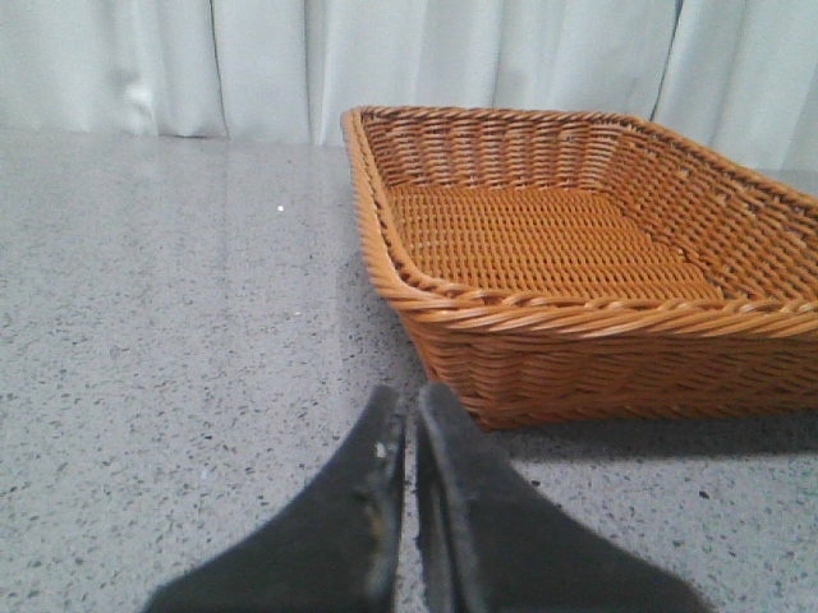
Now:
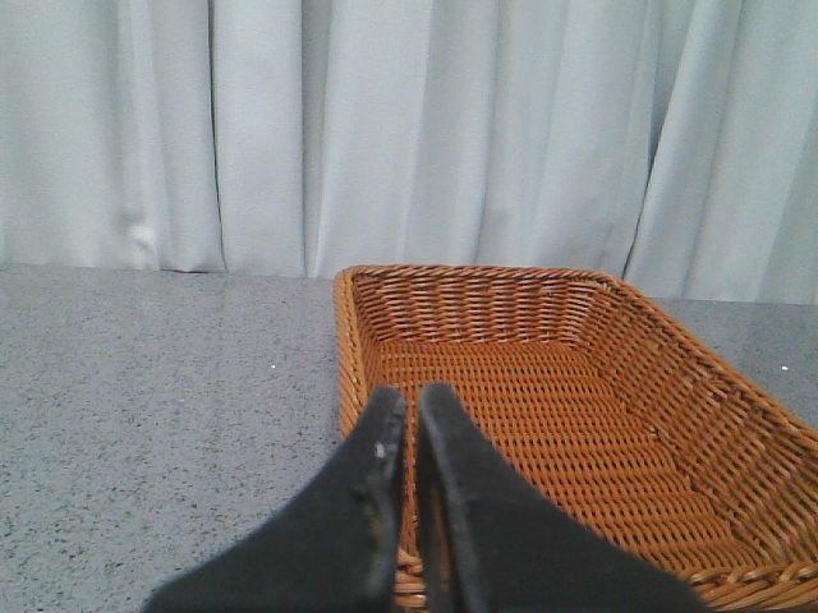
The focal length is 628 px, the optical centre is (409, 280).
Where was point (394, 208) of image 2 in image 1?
[403, 64]
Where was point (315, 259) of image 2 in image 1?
[320, 123]
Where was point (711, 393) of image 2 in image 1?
[746, 205]
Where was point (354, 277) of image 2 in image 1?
[363, 116]
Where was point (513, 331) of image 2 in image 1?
[530, 178]
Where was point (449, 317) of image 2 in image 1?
[463, 162]
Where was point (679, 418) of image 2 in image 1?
[710, 235]
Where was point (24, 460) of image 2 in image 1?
[24, 273]
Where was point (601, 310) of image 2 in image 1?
[625, 152]
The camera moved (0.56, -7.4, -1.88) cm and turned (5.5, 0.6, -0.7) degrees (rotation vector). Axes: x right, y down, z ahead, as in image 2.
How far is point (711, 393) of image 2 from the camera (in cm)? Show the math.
In image 1: (746, 205)
Lens distortion: small
Without the rotation = (746, 205) rotated by (-5.5, -0.6, 0.7) degrees = (736, 270)
Disparity in y = 270 − 393 = -123 px
Pixels from centre = 270 − 280 = -10 px
Depth = (focal length × move down − pixels from centre × move ahead) ÷ disparity = (628 × (-7.4) − (-10) × (-1.88)) ÷ (-123) = (-4647.2 − 18.8) ÷ (-123) = -4666 ÷ (-123) = 37.9 cm
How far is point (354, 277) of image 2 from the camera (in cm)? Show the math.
In image 1: (363, 116)
Lens distortion: small
Without the rotation = (363, 116) rotated by (-5.5, -0.6, 0.7) degrees = (359, 178)
Disparity in y = 178 − 277 = -99 px
Pixels from centre = 178 − 280 = -102 px
Depth = (focal length × move down − pixels from centre × move ahead) ÷ disparity = (628 × (-7.4) − (-102) × (-1.88)) ÷ (-99) = (-4647.2 − 191.76) ÷ (-99) = -4838.96 ÷ (-99) = 48.9 cm
